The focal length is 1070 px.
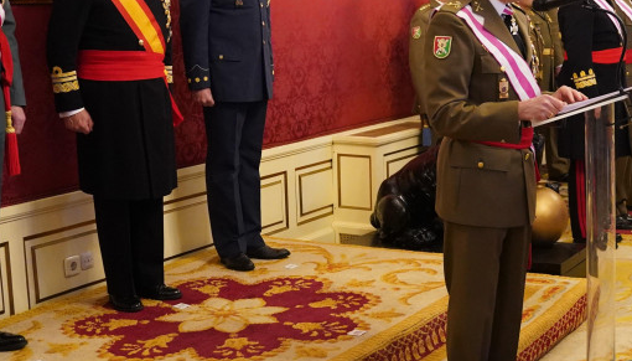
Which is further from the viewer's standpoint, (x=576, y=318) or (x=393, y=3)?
(x=393, y=3)

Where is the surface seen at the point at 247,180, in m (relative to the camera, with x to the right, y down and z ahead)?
(-0.31, 0.00, 4.90)

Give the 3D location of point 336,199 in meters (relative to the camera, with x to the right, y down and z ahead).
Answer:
(0.12, 0.11, 6.17)

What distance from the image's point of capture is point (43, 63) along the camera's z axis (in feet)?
14.2

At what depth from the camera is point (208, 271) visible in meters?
4.73

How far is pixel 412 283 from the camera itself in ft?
14.6

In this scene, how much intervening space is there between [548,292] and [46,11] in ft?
7.71

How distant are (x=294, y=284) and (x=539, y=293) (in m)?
1.03

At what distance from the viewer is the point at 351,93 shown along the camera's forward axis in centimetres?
637

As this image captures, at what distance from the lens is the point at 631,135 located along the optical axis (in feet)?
18.8

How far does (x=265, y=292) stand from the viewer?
14.2ft

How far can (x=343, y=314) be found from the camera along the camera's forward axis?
3983 mm

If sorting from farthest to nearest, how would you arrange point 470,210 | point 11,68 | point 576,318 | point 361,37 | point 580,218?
point 361,37 > point 580,218 > point 576,318 > point 11,68 > point 470,210

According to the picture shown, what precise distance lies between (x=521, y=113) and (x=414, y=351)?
130 centimetres

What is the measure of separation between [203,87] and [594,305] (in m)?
2.21

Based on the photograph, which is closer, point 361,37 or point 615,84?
point 615,84

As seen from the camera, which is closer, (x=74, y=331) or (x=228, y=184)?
(x=74, y=331)

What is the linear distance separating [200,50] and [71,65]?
0.79 metres

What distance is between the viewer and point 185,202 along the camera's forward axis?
16.5ft

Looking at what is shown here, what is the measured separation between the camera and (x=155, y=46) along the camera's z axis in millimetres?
4123

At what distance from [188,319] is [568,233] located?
283 centimetres

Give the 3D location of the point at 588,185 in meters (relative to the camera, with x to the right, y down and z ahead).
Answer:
(0.74, 0.01, 2.89)

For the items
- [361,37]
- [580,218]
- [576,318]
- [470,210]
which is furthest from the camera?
[361,37]
